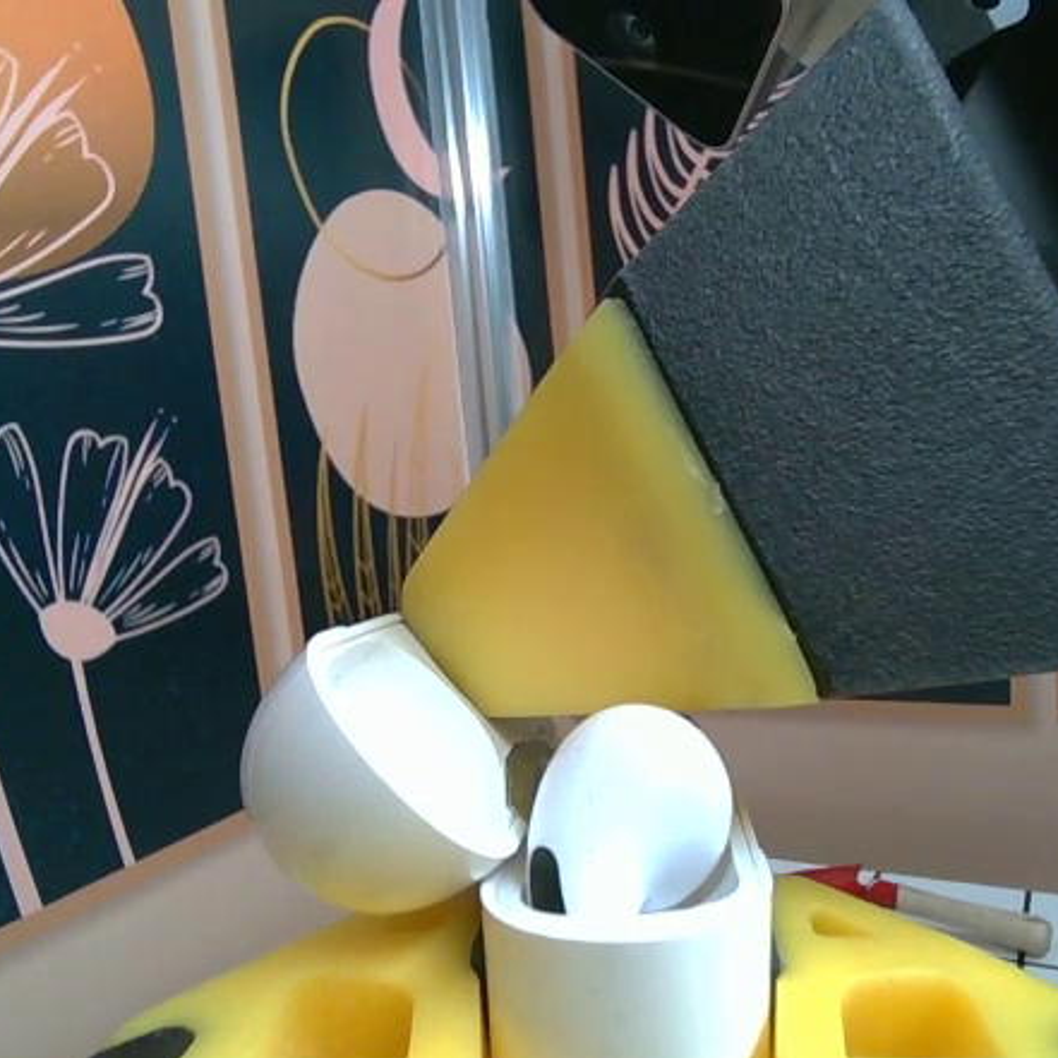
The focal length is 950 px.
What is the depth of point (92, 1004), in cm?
49.7
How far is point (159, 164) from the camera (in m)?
0.54
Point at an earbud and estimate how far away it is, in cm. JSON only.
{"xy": [632, 809], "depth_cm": 6.8}
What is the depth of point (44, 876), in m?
0.48
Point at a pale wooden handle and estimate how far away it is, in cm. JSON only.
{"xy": [994, 924], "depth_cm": 57.0}
